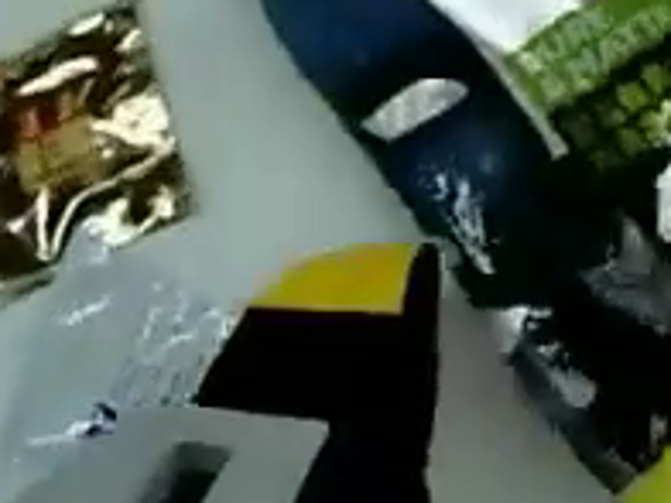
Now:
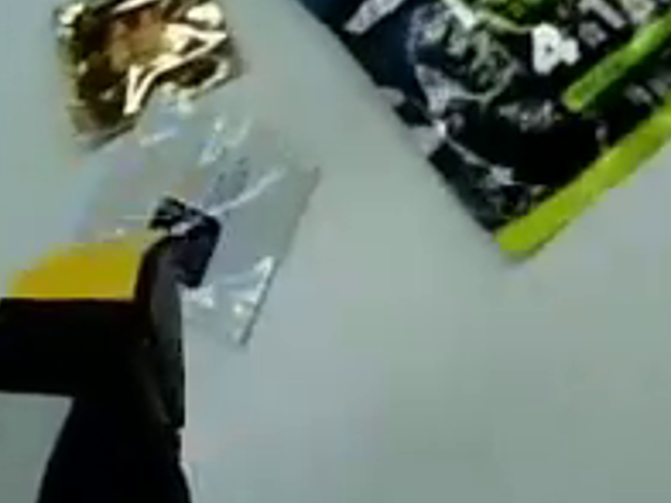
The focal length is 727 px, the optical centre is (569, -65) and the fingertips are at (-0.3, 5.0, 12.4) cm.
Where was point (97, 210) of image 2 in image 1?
[18, 406]
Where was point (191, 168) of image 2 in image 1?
[128, 364]
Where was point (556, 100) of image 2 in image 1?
out of view
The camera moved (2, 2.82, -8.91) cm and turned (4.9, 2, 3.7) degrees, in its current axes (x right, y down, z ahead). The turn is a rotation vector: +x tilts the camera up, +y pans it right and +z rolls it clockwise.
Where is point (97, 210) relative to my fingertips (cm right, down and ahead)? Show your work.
In image 1: (18, 406)
Lens distortion: too large to triangulate
Estimated depth: about 17.3 cm
Right of the camera: about -14.2 cm
Down from the camera: about 8.3 cm
Offset = (right, down, depth) - fingertips = (-14.2, 8.3, 17.3) - (-0.3, 5.0, 12.4) = (-13.9, 3.3, 4.9) cm
Between the fingers? no
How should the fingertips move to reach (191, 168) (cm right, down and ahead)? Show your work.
In image 1: (128, 364)
Lens distortion: too large to triangulate
Estimated depth: about 18.8 cm
Right of the camera: about -11.3 cm
Down from the camera: about 7.0 cm
Offset = (right, down, depth) - fingertips = (-11.3, 7.0, 18.8) - (-0.3, 5.0, 12.4) = (-11.0, 2.0, 6.4) cm
Between the fingers? no
